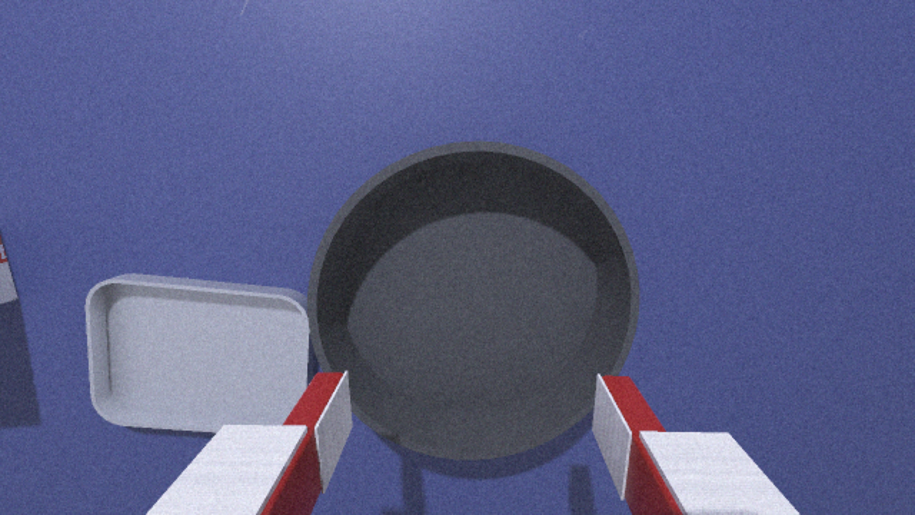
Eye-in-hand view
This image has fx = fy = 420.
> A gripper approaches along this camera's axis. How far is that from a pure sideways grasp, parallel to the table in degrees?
Around 78°.
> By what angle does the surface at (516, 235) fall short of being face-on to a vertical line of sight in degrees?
Around 0°.
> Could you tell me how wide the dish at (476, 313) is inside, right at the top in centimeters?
Around 12 cm.
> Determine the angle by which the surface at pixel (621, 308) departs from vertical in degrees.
Around 7°.
